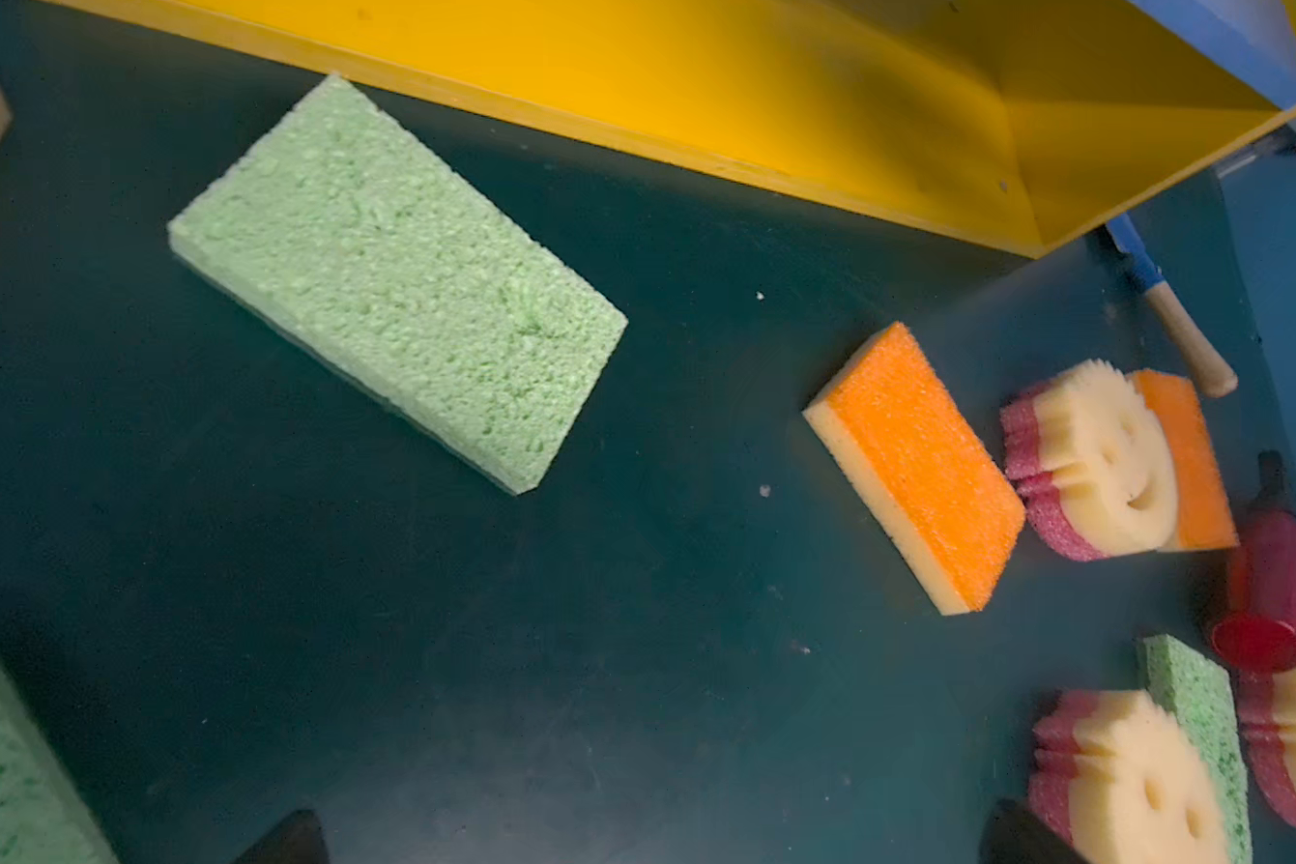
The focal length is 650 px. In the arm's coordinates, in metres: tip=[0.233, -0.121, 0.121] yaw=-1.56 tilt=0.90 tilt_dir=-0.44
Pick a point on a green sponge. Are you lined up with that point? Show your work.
Green sponge: at (341, 232)
Where the gripper would land, going straight down: (450, 771)
Error right in the image ~ -0.051 m
Error up in the image ~ 0.138 m
Image right, in the arm's axes = (cos(yaw), sin(yaw)) = (cos(-1.56), sin(-1.56)) = (0.011, -1.000)
Image up, in the arm's axes = (-sin(yaw), cos(yaw)) = (1.000, 0.011)
Move = error right * image right + error up * image up = -0.051 * (0.011, -1.000) + 0.138 * (1.000, 0.011) = (0.137, 0.053) m
New position = tip + move = (0.233, -0.121) + (0.137, 0.053) = (0.370, -0.068) m
Distance to move = sqrt(0.137**2 + 0.053**2) = 0.147 m
Lined up (within 0.02 m)? 0.147 >= 0.02, so no
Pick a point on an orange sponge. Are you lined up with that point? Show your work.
Orange sponge: at (914, 461)
Where the gripper would land, going straight down: (450, 771)
Error right in the image ~ 0.191 m
Error up in the image ~ 0.112 m
Image right, in the arm's axes = (cos(yaw), sin(yaw)) = (cos(-1.56), sin(-1.56)) = (0.011, -1.000)
Image up, in the arm's axes = (-sin(yaw), cos(yaw)) = (1.000, 0.011)
Move = error right * image right + error up * image up = 0.191 * (0.011, -1.000) + 0.112 * (1.000, 0.011) = (0.114, -0.190) m
New position = tip + move = (0.233, -0.121) + (0.114, -0.190) = (0.347, -0.311) m
Distance to move = sqrt(0.114**2 + (-0.190)**2) = 0.222 m
Lined up (within 0.02 m)? 0.222 >= 0.02, so no
